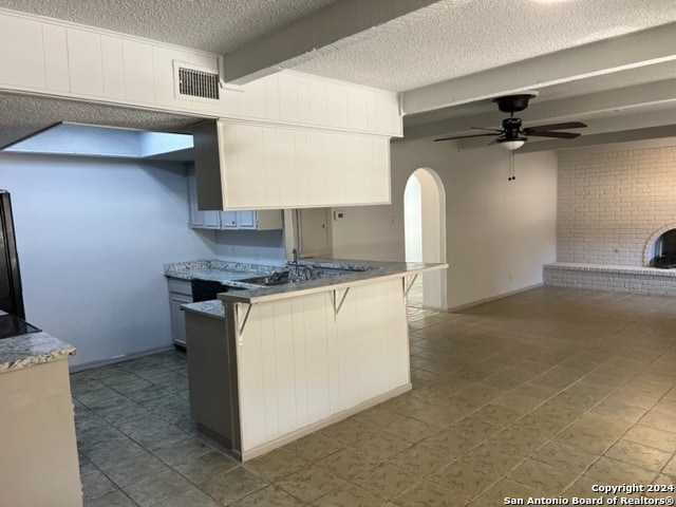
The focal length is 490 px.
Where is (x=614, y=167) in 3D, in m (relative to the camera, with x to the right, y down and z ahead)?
(4.67, -1.46, 8.37)

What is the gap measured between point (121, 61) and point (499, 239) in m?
6.52

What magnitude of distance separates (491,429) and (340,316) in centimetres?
126

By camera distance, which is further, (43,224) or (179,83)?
(43,224)

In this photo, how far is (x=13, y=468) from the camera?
206 centimetres

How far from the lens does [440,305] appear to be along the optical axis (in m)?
7.06

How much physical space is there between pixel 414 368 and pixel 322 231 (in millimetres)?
1710

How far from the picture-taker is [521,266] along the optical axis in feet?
27.6

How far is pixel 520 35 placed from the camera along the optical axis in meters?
2.64

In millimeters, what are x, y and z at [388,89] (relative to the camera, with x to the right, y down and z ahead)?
(390, -1275, 3842)

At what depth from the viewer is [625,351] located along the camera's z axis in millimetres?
4953

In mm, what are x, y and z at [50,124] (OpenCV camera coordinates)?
(-1786, -803, 3070)

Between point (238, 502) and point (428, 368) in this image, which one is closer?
point (238, 502)

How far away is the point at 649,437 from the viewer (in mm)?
3096

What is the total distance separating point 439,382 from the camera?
4227 mm

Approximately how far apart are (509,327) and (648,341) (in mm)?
1429

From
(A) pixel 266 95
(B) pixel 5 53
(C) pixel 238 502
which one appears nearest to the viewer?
(B) pixel 5 53

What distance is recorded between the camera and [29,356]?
2.06 meters

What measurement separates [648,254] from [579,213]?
129cm

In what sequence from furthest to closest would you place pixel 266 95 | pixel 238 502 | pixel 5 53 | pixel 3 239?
pixel 3 239
pixel 266 95
pixel 238 502
pixel 5 53

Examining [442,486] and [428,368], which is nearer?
[442,486]

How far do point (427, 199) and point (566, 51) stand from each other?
4.09 meters

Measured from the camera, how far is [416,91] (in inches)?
153
